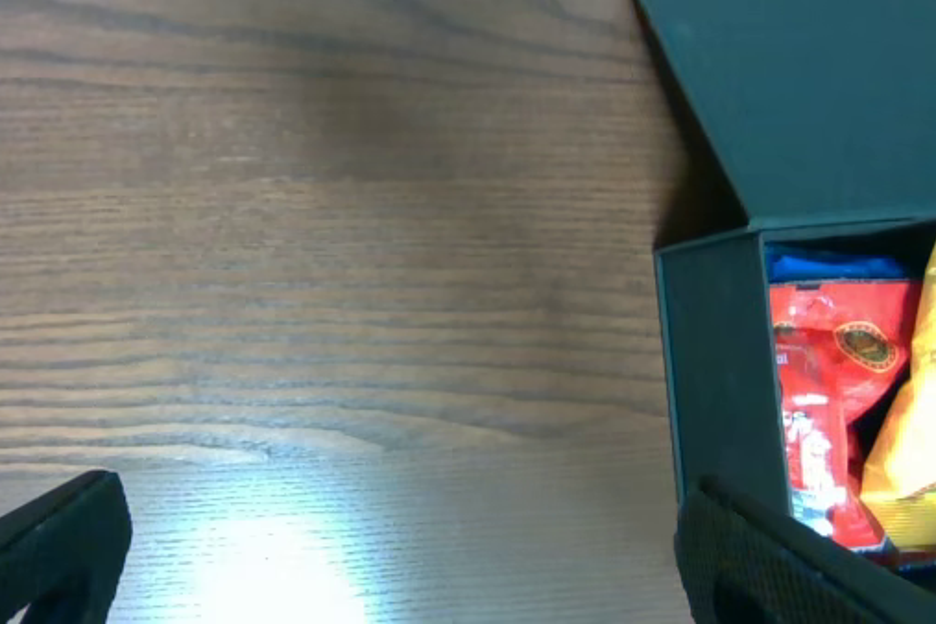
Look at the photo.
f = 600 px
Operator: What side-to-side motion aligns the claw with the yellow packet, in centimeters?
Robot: About 25.2 cm right.
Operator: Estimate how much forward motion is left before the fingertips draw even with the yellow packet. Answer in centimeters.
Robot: The yellow packet is 14.9 cm ahead.
